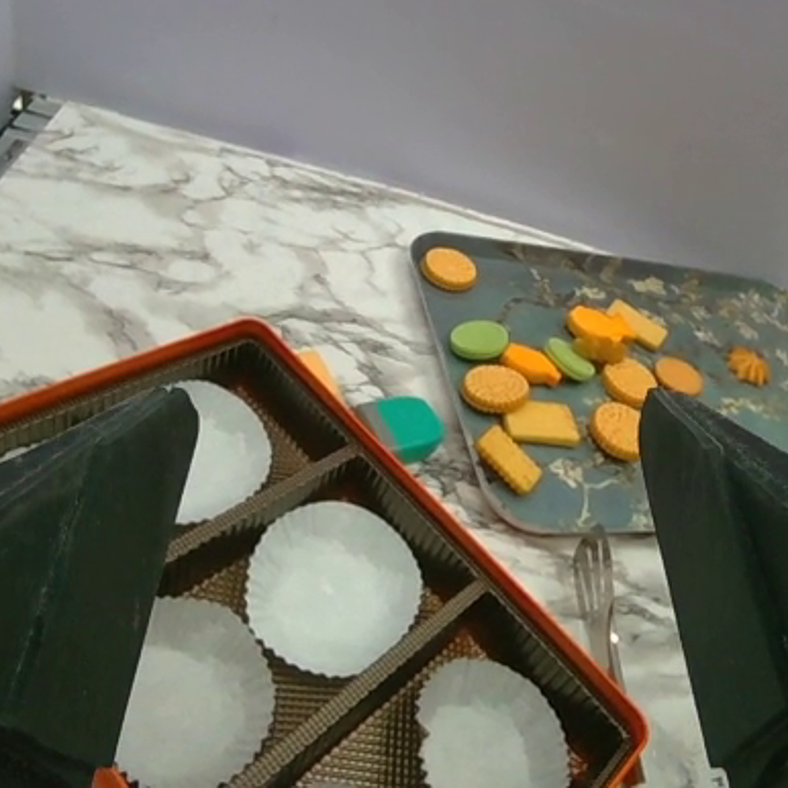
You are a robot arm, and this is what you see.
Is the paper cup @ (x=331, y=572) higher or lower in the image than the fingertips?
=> lower
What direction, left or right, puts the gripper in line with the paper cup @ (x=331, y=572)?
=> left
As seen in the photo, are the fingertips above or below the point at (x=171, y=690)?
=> above
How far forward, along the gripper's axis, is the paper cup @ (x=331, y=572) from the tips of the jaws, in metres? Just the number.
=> 0.089
